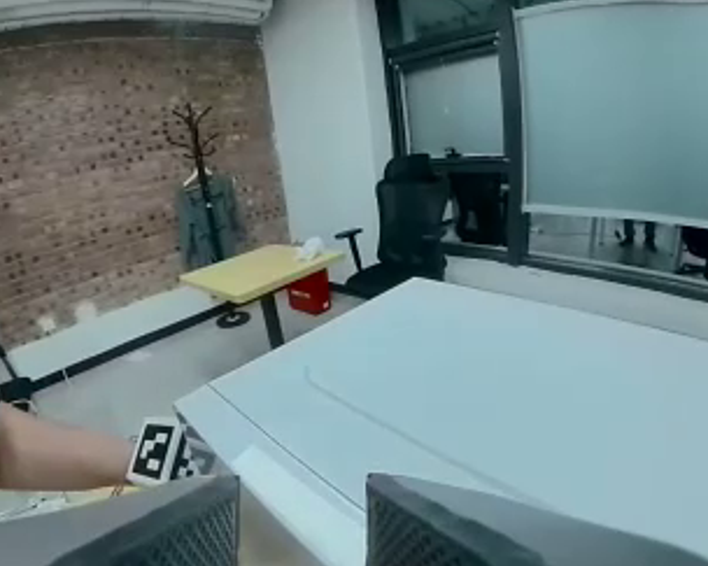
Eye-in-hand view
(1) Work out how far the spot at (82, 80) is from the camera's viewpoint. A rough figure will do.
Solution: The spot at (82, 80) sits 188 cm from the camera.
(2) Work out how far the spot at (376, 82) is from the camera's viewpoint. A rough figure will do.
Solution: The spot at (376, 82) sits 248 cm from the camera.
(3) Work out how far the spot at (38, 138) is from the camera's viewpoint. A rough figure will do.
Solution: The spot at (38, 138) sits 175 cm from the camera.
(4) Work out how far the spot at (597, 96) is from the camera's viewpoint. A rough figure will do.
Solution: The spot at (597, 96) sits 181 cm from the camera.
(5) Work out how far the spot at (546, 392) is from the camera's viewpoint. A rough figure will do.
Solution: The spot at (546, 392) sits 21 cm from the camera.
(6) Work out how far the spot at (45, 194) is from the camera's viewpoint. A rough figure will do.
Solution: The spot at (45, 194) sits 185 cm from the camera.
